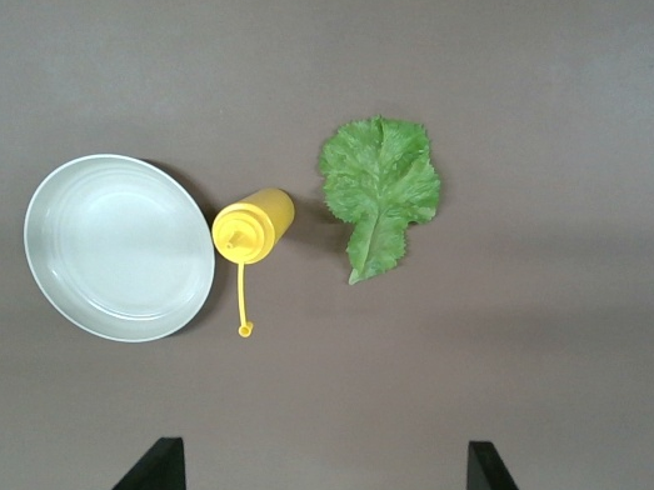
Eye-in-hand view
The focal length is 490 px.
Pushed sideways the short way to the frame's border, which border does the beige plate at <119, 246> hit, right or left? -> left
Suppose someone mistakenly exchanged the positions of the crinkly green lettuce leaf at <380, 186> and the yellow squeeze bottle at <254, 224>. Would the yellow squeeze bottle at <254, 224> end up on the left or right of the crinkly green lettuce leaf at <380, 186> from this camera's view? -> right
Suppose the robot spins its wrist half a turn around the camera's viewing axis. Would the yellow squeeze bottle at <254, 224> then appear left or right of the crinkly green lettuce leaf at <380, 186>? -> right
